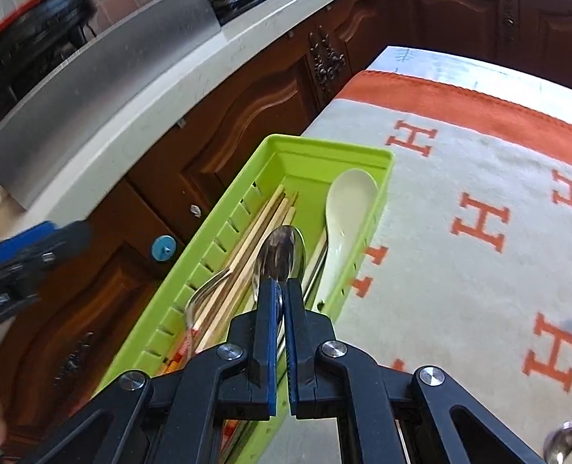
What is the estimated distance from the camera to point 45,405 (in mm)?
288

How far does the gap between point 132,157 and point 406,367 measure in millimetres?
308

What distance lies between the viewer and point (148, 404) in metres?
0.064

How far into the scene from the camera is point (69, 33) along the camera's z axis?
299mm

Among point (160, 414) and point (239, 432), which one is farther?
point (239, 432)

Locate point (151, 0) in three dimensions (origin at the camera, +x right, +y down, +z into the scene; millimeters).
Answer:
(-386, -662, 655)

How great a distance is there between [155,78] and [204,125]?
9.0cm

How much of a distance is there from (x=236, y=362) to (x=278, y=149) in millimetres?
231

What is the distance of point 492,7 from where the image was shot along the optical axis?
49.3cm

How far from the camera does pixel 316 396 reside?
69 mm

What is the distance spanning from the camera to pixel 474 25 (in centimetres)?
56.8

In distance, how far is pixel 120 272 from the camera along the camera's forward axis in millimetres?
356

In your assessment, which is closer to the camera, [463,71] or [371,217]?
[371,217]

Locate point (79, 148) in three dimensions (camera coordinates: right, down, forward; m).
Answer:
(-0.227, -0.089, 0.282)

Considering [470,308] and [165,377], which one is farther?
[470,308]

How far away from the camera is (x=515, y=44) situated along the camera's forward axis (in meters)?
0.527

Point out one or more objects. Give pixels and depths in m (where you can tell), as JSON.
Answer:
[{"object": "small steel spoon", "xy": [562, 441]}, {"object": "white ceramic spoon", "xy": [347, 214], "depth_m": 0.236}, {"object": "wooden-handled spoon", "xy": [281, 252], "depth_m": 0.214}, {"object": "green utensil tray", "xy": [289, 150], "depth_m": 0.275}]

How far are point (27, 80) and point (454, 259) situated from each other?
0.535 meters
